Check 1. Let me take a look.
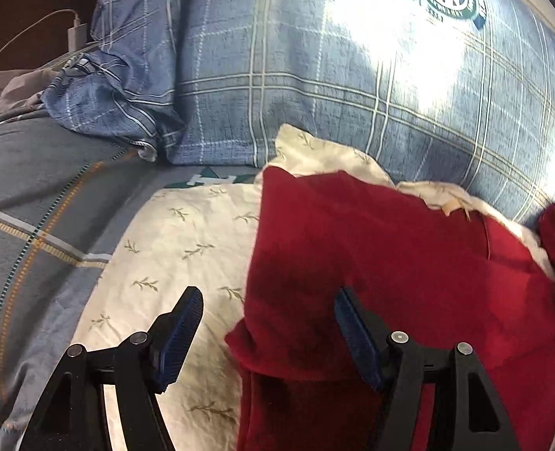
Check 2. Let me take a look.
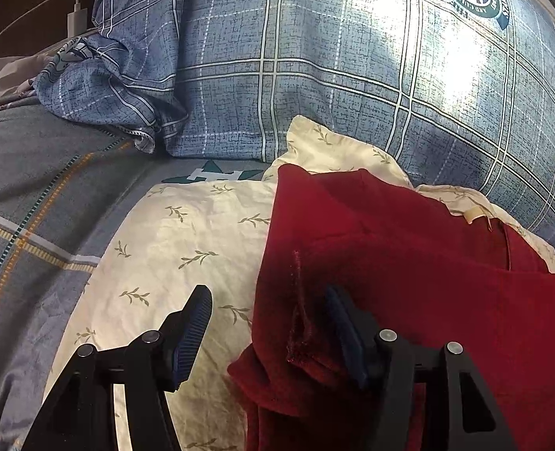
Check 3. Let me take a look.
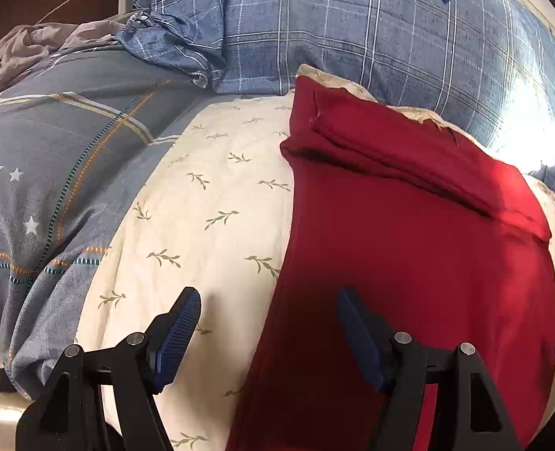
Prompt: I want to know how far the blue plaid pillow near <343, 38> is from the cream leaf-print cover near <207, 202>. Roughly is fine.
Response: ~14 inches

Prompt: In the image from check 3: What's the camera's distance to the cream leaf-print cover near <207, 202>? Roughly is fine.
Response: ~7 inches

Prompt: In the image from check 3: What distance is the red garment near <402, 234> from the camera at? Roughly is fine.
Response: ~7 inches

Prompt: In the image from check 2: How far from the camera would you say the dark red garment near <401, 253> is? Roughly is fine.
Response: ~5 inches

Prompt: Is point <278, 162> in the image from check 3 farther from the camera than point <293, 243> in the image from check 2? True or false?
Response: true

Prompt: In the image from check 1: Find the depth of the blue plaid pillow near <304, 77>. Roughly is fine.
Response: ~9 inches

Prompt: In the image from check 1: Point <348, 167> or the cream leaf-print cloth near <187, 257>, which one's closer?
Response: the cream leaf-print cloth near <187, 257>

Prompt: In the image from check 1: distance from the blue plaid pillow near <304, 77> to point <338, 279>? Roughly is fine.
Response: ~8 inches

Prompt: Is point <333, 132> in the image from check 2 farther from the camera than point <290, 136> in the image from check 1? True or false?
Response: false

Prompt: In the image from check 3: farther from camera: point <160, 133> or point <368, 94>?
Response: point <368, 94>

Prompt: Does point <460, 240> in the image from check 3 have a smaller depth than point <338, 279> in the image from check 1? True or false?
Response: false

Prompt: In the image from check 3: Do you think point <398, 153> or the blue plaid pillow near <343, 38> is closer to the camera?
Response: point <398, 153>

